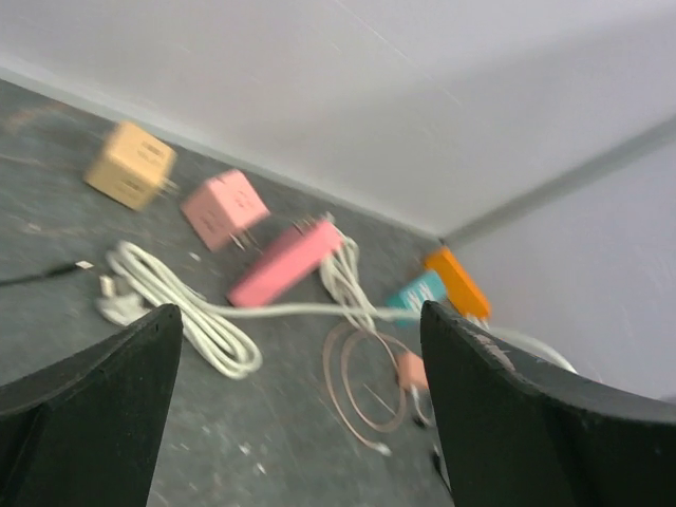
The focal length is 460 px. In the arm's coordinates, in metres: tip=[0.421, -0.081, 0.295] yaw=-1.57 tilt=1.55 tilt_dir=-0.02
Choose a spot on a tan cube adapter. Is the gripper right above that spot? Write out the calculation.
Tan cube adapter: pixel (128, 173)
Spot straight below the gripper: (37, 468)
Error right in the picture ≈ -0.015 m (measured in the arm's xy plane; from this camera angle, the point appears right of the landing spot)
Error up in the picture ≈ 0.242 m
Picture right, in the arm's axes = (cos(yaw), sin(yaw)) = (cos(-1.57), sin(-1.57)) = (0.001, -1.000)
Picture up, in the arm's axes = (-sin(yaw), cos(yaw)) = (1.000, 0.001)
Move = error right * picture right + error up * picture up = -0.015 * (0.001, -1.000) + 0.242 * (1.000, 0.001) = (0.242, 0.015) m
Goal = tip + move = (0.421, -0.081) + (0.242, 0.015) = (0.663, -0.066) m
Length of the move = sqrt(0.242^2 + 0.015^2) = 0.242 m
Lined up (within 0.02 m)? 0.242 >= 0.02, so no
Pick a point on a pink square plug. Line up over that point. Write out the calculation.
Pink square plug: pixel (224, 208)
Spot straight below the gripper: (37, 468)
Error right in the picture ≈ 0.084 m
Error up in the picture ≈ 0.252 m
Picture right, in the arm's axes = (cos(yaw), sin(yaw)) = (cos(-1.57), sin(-1.57)) = (0.001, -1.000)
Picture up, in the arm's axes = (-sin(yaw), cos(yaw)) = (1.000, 0.001)
Move = error right * picture right + error up * picture up = 0.084 * (0.001, -1.000) + 0.252 * (1.000, 0.001) = (0.252, -0.084) m
Goal = tip + move = (0.421, -0.081) + (0.252, -0.084) = (0.673, -0.165) m
Length of the move = sqrt(0.252^2 + (-0.084)^2) = 0.266 m
Lined up before the move (within 0.02 m)? 0.266 >= 0.02, so no
